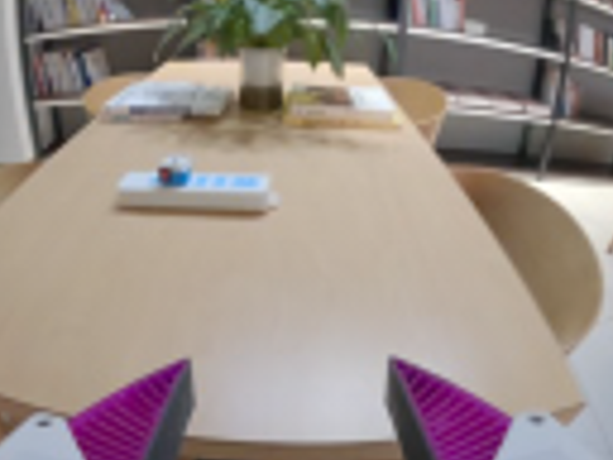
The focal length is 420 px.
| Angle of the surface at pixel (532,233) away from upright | 30 degrees |
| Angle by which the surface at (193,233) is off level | 0 degrees |
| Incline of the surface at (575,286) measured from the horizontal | 58 degrees |
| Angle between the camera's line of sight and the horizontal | 34 degrees |
